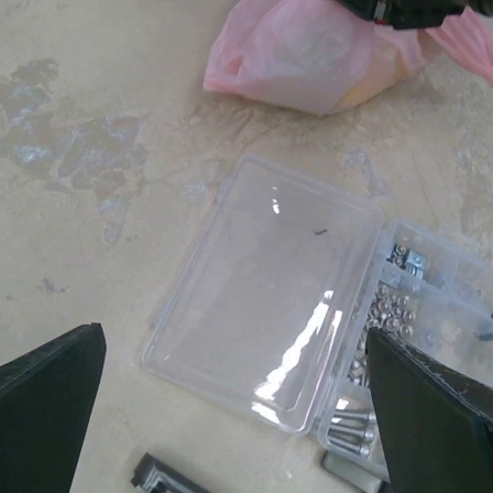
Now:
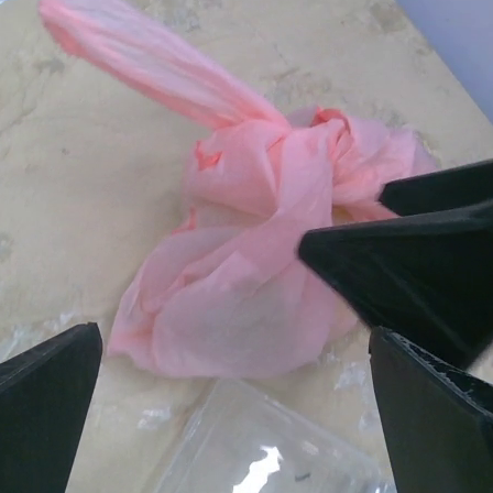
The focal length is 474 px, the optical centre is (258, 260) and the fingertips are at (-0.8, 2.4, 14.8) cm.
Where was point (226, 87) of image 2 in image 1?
out of view
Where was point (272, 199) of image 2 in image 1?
out of view
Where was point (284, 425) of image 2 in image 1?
[301, 191]
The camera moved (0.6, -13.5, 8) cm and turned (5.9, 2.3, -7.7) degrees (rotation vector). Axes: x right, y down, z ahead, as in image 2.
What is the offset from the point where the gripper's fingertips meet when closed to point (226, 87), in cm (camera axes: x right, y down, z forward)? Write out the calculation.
In image 1: out of view, so can't triangulate
Depth ≈ 26.3 cm
Right of the camera = (x - centre x) * depth / focal length = (226 - 258) * 26.3 / 474 = -1.8 cm
Down from the camera = (y - centre y) * depth / focal length = (87 - 260) * 26.3 / 474 = -9.6 cm
From the fingertips = (right, down, depth) - fingertips = (-1.8, -9.6, 26.3) - (-0.8, 2.4, 14.8) = (-1.0, -12.0, 11.5) cm
Would the fingertips close on that exact spot? no
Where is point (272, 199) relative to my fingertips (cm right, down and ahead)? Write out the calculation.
In image 1: out of view, so can't triangulate
Depth ≈ 25.4 cm
Right of the camera = (x - centre x) * depth / focal length = (272 - 258) * 25.4 / 474 = 0.8 cm
Down from the camera = (y - centre y) * depth / focal length = (199 - 260) * 25.4 / 474 = -3.3 cm
From the fingertips = (right, down, depth) - fingertips = (0.8, -3.3, 25.4) - (-0.8, 2.4, 14.8) = (1.6, -5.7, 10.6) cm
Would the fingertips close on that exact spot? no
